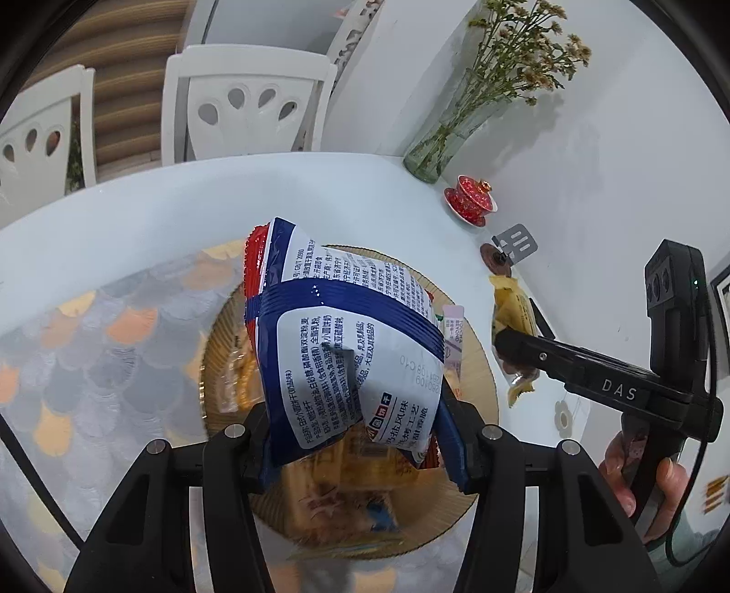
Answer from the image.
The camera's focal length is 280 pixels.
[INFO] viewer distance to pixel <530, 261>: 0.572 m
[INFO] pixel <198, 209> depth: 0.305 m
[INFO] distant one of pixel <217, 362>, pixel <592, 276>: pixel <592, 276>
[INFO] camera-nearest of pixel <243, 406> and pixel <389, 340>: pixel <389, 340>
